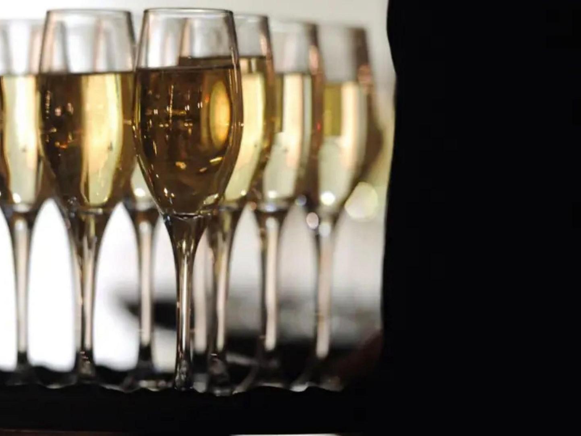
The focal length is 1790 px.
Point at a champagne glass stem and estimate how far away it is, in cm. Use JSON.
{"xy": [221, 298], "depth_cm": 102.3}
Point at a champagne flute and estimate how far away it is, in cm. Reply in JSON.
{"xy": [241, 178], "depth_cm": 98.9}
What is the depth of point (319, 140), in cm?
112.2
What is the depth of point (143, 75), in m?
0.876
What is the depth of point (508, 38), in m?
0.801
